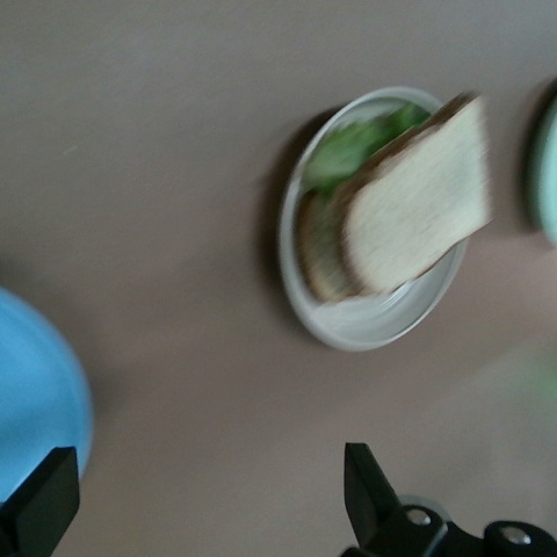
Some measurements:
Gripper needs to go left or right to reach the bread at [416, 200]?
right
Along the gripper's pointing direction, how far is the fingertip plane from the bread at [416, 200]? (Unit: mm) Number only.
162
